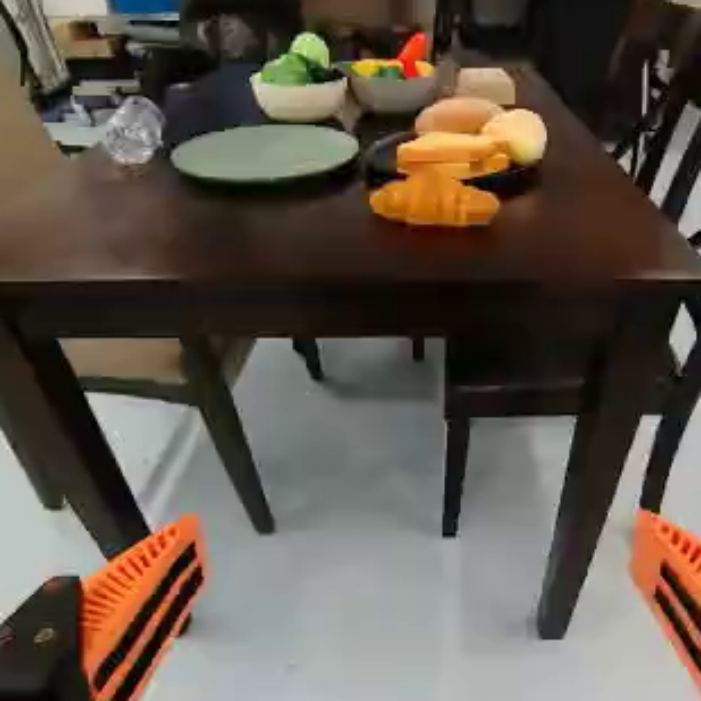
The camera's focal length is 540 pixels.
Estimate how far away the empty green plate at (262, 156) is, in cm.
71.7
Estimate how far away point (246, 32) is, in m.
2.772
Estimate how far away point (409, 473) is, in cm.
122.4
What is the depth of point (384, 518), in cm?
112.9
